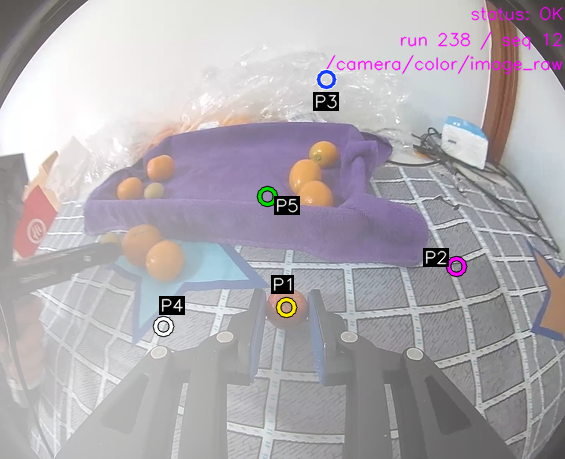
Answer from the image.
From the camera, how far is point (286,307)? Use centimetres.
~10.8 cm
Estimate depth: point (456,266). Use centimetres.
~13.4 cm
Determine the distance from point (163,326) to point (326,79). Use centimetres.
~41.7 cm
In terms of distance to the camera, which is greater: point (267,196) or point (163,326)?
Point (267,196)
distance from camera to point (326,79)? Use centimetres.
~30.3 cm
